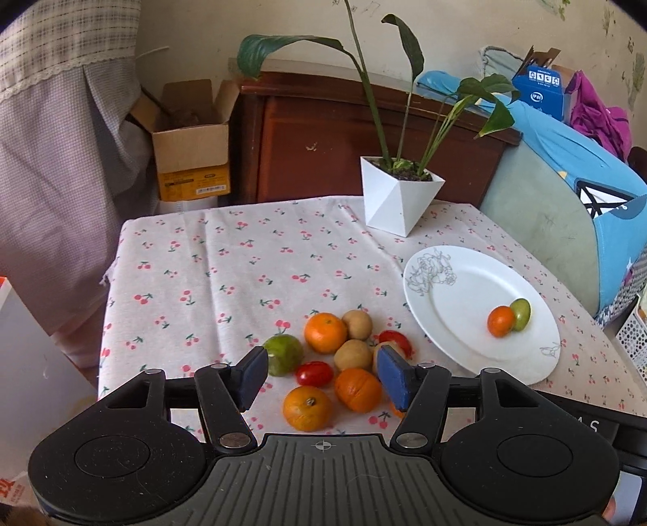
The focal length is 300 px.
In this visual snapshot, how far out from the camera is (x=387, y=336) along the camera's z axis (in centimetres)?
23.6

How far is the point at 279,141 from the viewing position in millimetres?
340

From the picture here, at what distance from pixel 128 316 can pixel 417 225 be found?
1.260 ft

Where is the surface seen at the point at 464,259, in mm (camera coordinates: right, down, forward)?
(175, -25, 352)

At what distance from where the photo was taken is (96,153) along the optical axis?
0.951ft

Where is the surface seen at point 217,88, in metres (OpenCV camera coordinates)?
(-0.254, -0.455, 0.581)

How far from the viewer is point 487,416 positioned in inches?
2.52

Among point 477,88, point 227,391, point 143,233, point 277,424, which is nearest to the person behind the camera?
point 227,391

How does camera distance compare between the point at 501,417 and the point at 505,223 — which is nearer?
the point at 501,417

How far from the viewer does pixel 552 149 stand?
0.374 meters

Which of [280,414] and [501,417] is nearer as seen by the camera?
[501,417]

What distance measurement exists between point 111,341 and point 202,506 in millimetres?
213

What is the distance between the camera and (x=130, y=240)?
0.934 ft

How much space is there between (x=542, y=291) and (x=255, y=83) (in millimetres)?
454

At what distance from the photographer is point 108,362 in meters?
0.180

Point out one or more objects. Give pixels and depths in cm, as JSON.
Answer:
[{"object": "cardboard box", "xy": [190, 150], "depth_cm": 41.2}, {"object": "dark wood cabinet", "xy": [316, 138], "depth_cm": 35.2}, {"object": "green fruit", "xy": [283, 354], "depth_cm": 19.6}, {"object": "red tomato", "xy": [314, 373], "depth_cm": 20.1}, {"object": "white plate", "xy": [457, 308], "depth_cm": 29.3}, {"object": "white angular pot", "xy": [398, 198], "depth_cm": 34.4}]

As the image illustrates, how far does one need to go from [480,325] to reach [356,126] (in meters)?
0.284

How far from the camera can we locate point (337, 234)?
368 millimetres
